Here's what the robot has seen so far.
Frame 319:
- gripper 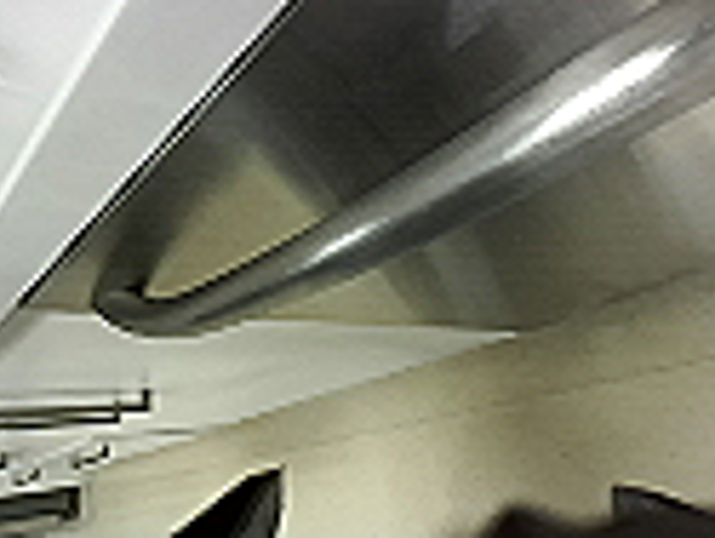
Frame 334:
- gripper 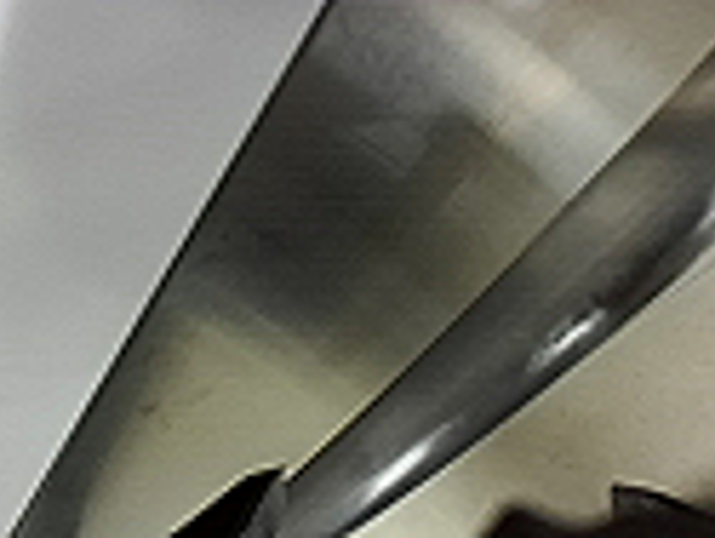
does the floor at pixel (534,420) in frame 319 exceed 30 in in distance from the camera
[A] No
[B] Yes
B

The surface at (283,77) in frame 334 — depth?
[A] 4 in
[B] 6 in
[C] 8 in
A

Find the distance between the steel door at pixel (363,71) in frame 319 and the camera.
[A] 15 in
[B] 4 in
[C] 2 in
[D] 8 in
D

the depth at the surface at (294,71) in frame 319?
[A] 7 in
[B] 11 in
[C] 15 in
A

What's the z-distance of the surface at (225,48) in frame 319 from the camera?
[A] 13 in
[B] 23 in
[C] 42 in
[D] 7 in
D

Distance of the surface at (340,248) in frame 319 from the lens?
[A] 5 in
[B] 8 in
B

